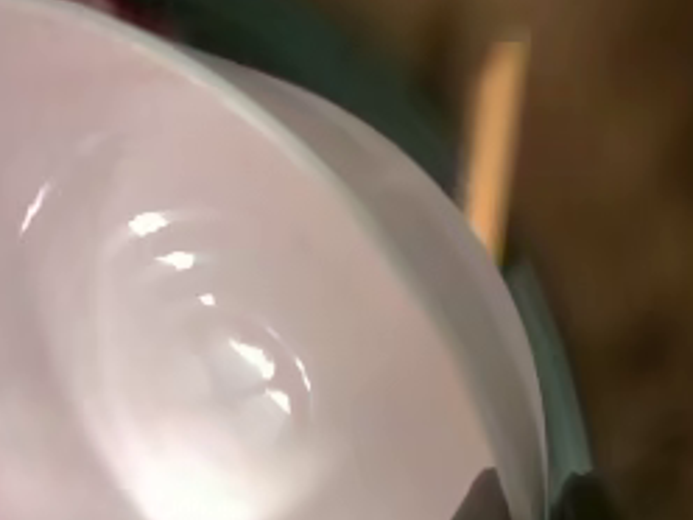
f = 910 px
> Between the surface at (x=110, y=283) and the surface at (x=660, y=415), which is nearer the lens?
The surface at (x=110, y=283).
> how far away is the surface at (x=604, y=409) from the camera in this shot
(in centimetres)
About 24.2 cm.
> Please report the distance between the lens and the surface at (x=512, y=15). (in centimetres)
About 25.1 cm.
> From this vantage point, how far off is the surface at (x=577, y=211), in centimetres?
About 24.5 cm.
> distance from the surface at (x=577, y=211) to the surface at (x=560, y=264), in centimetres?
About 1.5 cm.
